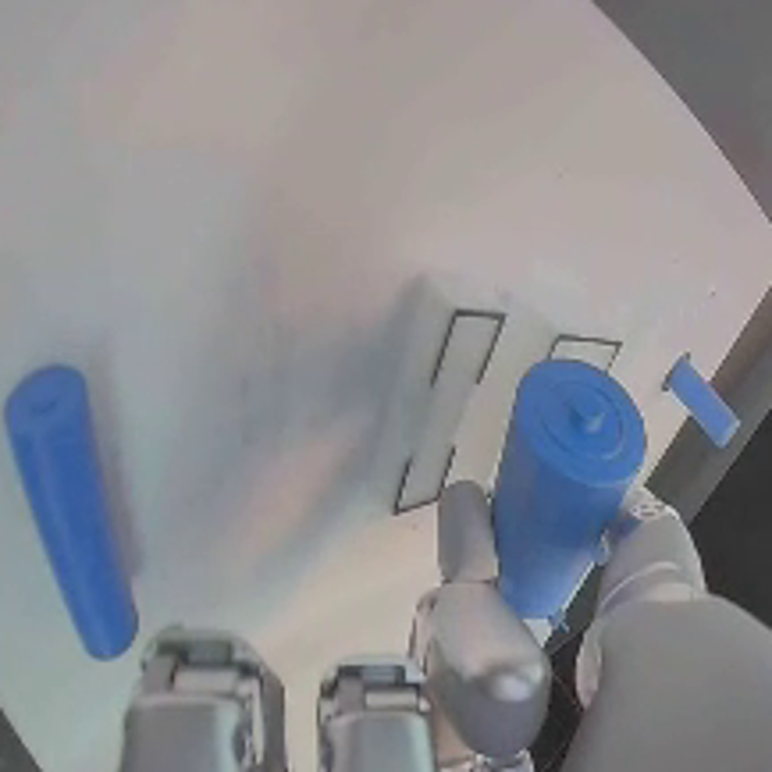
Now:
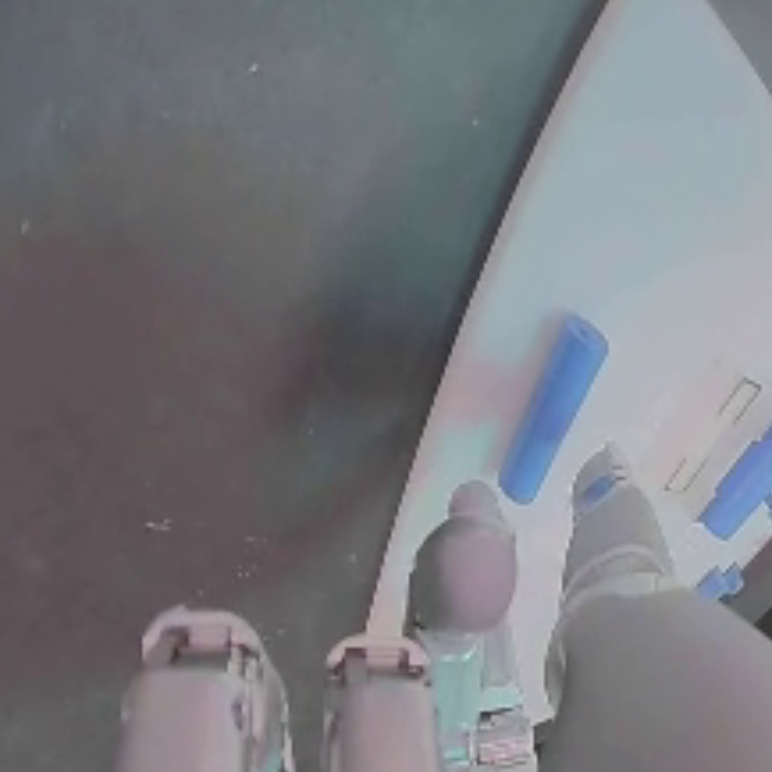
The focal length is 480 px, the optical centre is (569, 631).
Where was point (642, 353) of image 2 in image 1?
[247, 352]
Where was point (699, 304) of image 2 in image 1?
[326, 227]
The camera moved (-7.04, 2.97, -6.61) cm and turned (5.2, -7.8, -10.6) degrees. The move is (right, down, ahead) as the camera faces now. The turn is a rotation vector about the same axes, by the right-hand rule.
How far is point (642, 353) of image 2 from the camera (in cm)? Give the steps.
Match in image 1: (247, 352)
Lens distortion: too large to triangulate
Estimated depth: about 15.6 cm
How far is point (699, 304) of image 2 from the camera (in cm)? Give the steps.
Match in image 1: (326, 227)
Lens distortion: too large to triangulate
Estimated depth: about 15.1 cm
